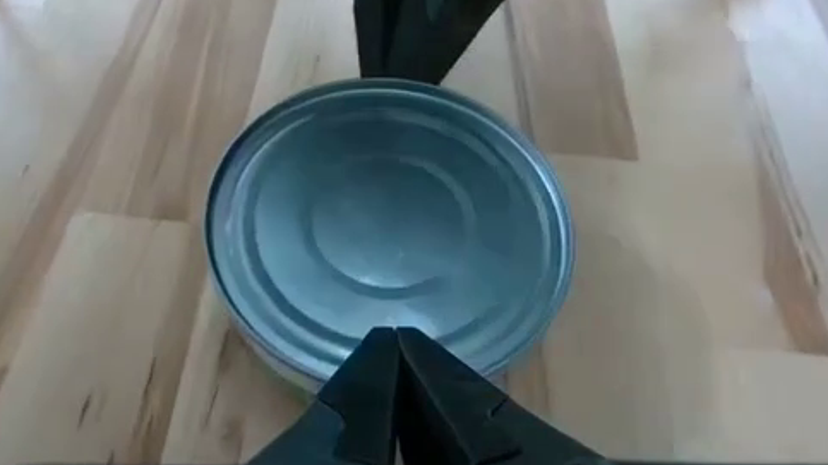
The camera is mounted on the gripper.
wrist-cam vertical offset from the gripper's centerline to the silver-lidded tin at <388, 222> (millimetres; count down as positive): -19
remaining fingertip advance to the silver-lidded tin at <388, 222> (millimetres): 30
